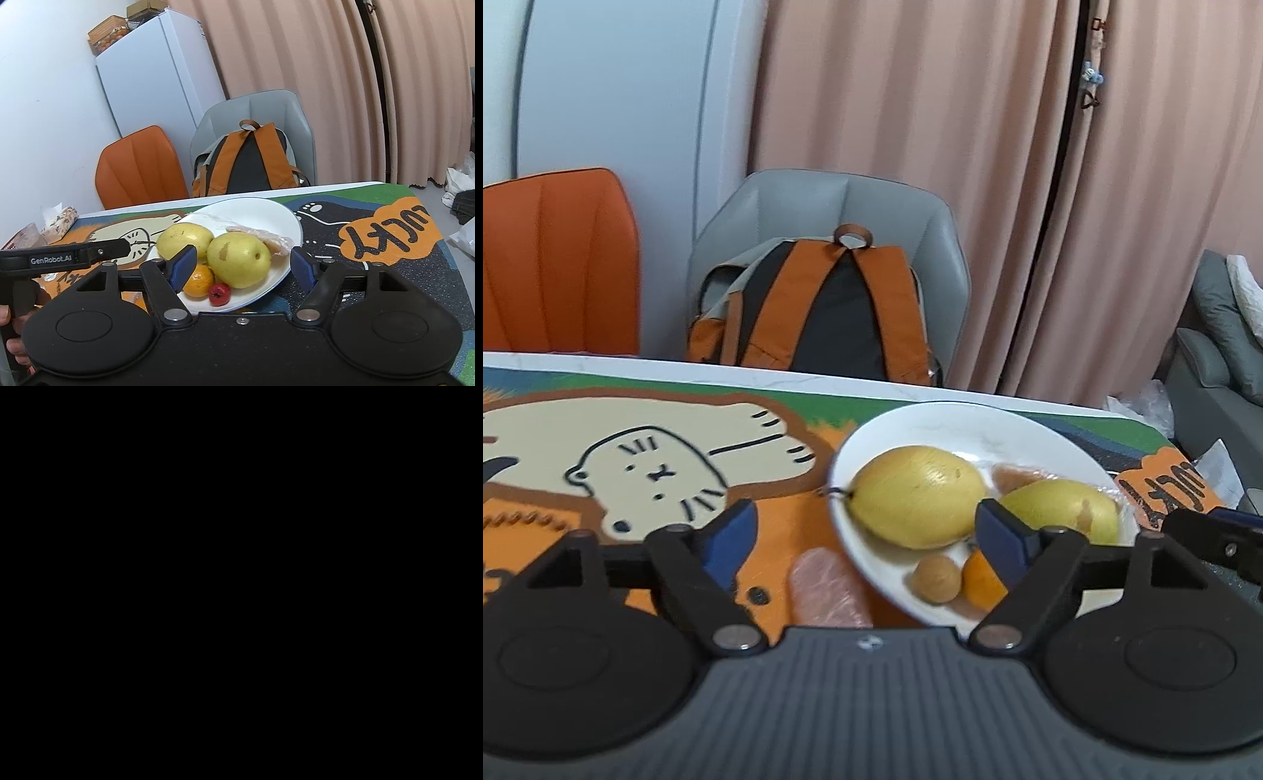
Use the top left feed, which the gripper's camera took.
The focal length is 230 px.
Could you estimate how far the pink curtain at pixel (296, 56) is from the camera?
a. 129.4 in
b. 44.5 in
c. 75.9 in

b. 44.5 in

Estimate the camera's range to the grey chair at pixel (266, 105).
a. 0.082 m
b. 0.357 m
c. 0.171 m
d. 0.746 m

d. 0.746 m

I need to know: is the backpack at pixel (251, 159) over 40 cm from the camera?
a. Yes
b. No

a. Yes

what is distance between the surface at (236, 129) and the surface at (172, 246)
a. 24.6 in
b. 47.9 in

a. 24.6 in

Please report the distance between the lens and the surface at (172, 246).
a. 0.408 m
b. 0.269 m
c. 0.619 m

b. 0.269 m

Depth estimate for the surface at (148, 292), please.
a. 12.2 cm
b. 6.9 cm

b. 6.9 cm

